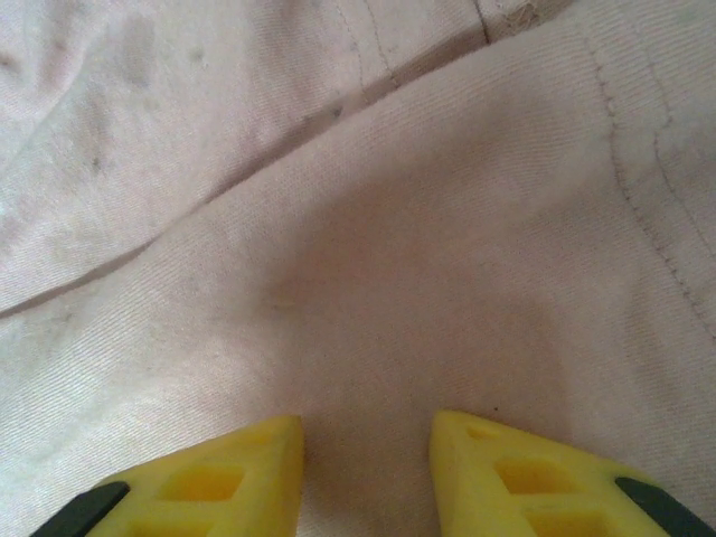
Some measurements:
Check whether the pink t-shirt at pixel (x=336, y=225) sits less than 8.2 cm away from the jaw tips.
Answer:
Yep.
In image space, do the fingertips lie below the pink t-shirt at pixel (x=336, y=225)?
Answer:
Yep.
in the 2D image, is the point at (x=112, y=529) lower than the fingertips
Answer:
Yep.
